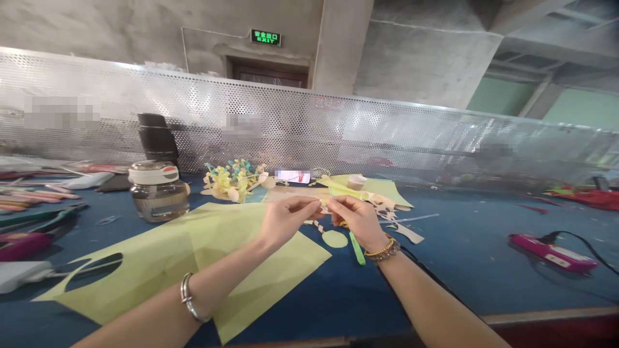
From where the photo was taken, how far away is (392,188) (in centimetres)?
67.6

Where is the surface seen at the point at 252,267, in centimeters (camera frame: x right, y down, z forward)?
(-7.5, 15.7, 19.2)

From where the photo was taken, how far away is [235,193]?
1.517 ft

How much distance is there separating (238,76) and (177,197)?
2293 millimetres

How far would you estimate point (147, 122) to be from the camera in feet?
1.646

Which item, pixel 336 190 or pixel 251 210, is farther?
pixel 336 190

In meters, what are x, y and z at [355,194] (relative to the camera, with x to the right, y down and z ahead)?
(0.156, 0.099, 0.550)

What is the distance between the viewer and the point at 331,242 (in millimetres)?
325

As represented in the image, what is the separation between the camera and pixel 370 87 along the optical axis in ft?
6.605

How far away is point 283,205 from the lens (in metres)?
0.239

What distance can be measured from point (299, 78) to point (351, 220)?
2.357 metres

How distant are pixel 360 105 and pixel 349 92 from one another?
143.3cm

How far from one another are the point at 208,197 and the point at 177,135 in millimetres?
371

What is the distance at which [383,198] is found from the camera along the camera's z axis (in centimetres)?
50.5

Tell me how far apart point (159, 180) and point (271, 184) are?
30.3cm

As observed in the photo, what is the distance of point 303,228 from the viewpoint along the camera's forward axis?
36.7cm

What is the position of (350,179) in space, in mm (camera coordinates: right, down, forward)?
(151, 30, 596)

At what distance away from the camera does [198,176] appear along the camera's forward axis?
63.9 cm

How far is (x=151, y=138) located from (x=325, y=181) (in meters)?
0.665
